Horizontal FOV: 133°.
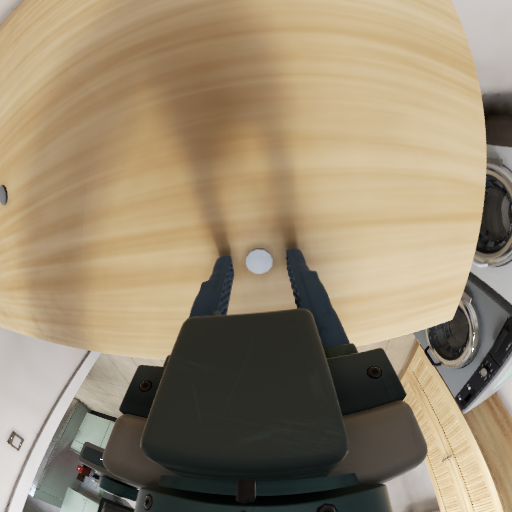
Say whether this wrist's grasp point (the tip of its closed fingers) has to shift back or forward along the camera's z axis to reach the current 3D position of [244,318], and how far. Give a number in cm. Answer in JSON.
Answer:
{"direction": "back", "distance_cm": 12.0}

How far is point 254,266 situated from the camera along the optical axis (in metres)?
0.175

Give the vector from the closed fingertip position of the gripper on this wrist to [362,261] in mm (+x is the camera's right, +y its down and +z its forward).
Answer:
(89, 0, 7)

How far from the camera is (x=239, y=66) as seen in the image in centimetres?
11.6

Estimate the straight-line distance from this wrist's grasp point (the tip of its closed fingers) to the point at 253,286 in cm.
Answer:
2.8

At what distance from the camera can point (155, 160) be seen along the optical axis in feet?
0.472

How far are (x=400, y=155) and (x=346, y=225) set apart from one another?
0.249ft

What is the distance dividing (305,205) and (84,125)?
0.663 ft

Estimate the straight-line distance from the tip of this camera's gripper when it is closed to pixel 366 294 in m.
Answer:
0.109

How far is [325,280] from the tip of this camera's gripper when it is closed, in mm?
61

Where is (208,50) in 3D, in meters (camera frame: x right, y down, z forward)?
(-0.034, -0.149, 0.109)

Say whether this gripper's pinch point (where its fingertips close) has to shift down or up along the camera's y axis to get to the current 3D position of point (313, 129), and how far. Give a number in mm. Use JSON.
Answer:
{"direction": "up", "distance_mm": 94}

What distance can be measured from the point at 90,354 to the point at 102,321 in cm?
137.7

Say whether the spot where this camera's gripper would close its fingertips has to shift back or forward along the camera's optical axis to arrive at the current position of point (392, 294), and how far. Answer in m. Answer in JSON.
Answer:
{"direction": "forward", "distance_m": 0.022}

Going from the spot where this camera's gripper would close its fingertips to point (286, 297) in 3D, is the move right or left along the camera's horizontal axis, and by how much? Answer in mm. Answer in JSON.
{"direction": "right", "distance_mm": 24}

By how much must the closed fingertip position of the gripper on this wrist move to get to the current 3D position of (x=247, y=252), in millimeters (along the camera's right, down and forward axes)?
(-9, -8, 5)

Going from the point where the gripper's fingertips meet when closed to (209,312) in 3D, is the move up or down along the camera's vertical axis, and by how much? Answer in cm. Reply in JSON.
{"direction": "down", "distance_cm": 2.3}

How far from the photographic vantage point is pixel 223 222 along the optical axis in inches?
6.46

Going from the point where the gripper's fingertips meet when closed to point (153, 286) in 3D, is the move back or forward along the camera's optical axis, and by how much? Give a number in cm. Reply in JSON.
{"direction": "forward", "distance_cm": 2.0}

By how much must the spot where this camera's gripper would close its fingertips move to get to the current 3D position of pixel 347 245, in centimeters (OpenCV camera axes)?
(7.2, -1.3, 0.1)
